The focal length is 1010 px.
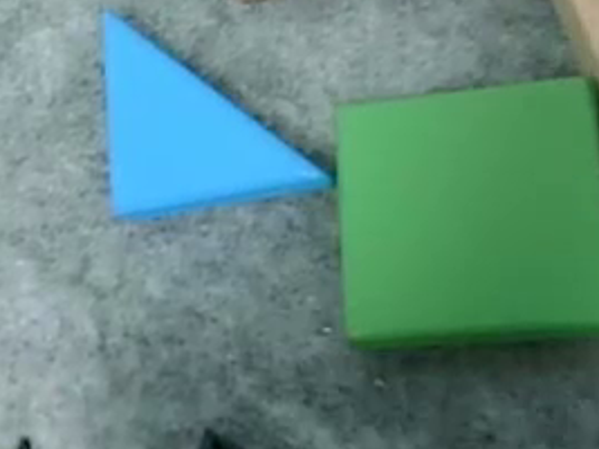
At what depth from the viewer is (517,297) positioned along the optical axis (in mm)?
128

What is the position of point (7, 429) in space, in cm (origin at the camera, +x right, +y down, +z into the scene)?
(-4.1, 2.9, 13.8)

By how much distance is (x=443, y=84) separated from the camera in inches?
5.68

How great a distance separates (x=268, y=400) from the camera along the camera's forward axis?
135 mm

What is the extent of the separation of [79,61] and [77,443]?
0.058 meters

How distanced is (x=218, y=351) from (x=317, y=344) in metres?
0.013

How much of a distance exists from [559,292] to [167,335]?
51 millimetres

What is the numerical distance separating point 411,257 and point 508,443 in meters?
0.026

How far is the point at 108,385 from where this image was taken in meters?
0.138

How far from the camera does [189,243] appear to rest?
14.3 centimetres

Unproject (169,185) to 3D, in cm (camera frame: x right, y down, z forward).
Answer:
(-1.8, -0.6, 14.2)

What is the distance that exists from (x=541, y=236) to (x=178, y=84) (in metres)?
0.053

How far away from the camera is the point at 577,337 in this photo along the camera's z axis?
13.2 cm

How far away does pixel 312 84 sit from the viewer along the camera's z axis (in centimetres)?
14.7

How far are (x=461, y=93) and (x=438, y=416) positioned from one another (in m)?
0.041

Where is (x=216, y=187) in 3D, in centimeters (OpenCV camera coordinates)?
(-1.1, -0.5, 14.1)

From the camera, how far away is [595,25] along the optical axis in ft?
0.461

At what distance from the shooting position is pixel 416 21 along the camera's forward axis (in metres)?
0.147
